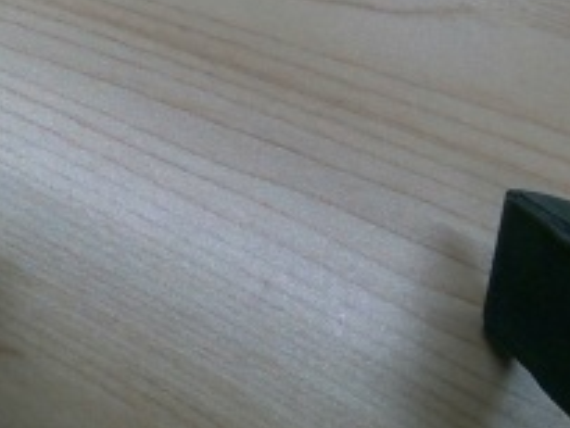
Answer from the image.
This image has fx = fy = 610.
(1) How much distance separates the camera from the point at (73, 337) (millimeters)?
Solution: Roughly 95mm.
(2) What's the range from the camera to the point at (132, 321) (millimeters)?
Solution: About 97mm.
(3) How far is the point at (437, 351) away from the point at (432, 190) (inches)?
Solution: I get 1.1in.
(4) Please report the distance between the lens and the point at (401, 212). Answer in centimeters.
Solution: 11.0cm from the camera.
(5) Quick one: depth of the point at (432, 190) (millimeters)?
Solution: 112mm, roughly.
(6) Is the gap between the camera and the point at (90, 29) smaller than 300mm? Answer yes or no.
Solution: yes
